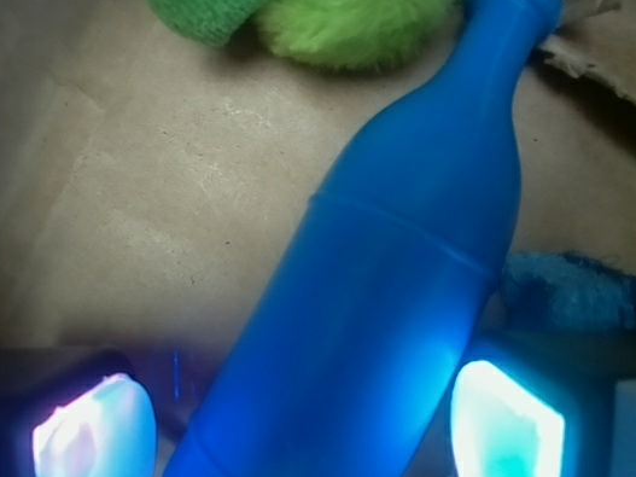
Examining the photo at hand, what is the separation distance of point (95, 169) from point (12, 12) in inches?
1.46

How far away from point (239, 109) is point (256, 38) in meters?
0.017

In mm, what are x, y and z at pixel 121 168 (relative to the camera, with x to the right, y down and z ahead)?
(-42, -15, 82)

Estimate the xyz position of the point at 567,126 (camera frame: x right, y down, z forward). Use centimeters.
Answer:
(5.6, -2.5, 8.9)

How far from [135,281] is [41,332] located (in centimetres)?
2.3

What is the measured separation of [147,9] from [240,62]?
25mm

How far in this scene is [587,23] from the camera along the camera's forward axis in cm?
8.9

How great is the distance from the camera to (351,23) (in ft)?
0.226

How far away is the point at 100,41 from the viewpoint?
82 mm

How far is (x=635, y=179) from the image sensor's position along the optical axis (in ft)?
0.293

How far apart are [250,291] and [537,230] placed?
6.2 centimetres

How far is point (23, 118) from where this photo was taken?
7.7 cm

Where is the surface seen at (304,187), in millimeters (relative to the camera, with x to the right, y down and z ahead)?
(-3, -11, 85)

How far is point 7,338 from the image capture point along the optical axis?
7.7 centimetres

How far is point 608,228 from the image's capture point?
8.8cm

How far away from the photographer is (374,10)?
0.068 meters

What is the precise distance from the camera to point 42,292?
0.258 feet

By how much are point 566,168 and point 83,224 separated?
0.106m
